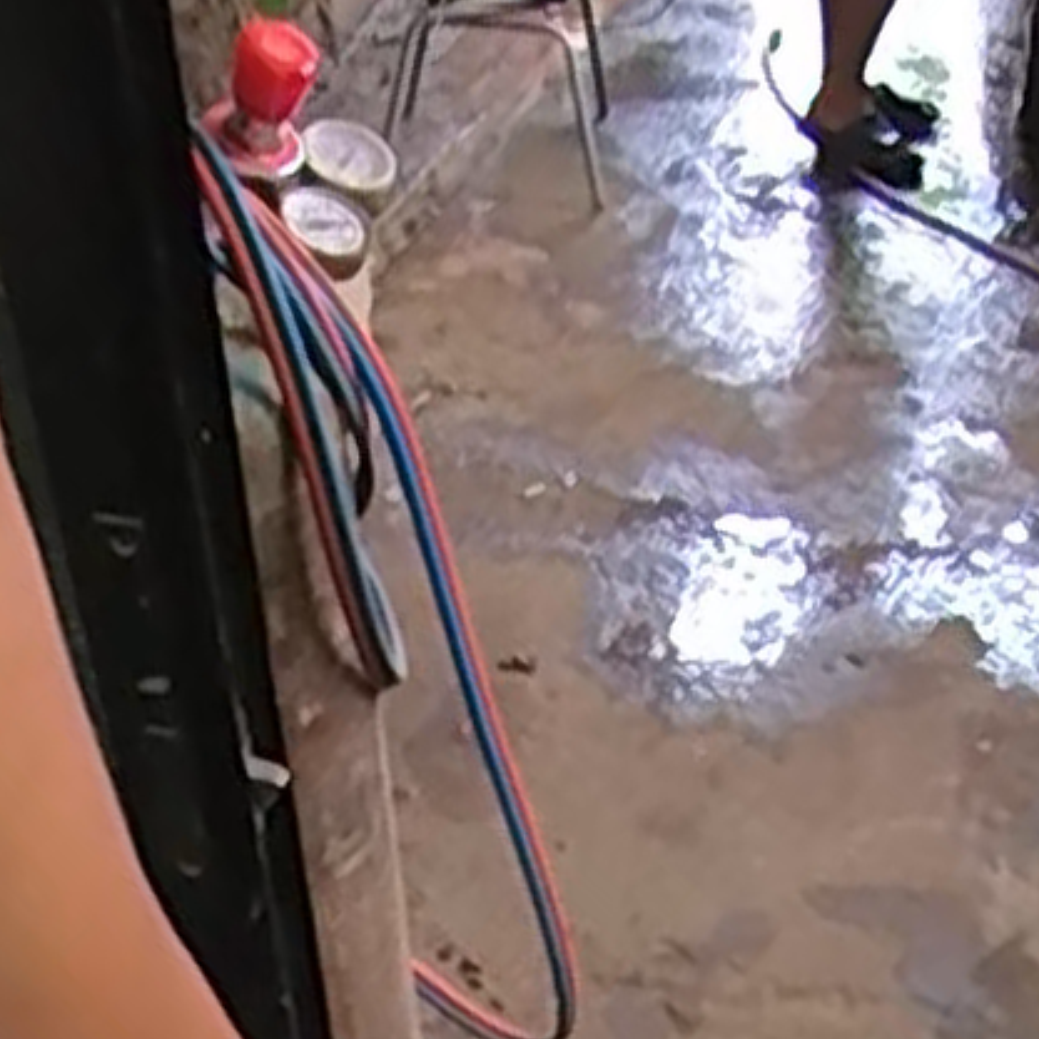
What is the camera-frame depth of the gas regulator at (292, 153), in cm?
125.0
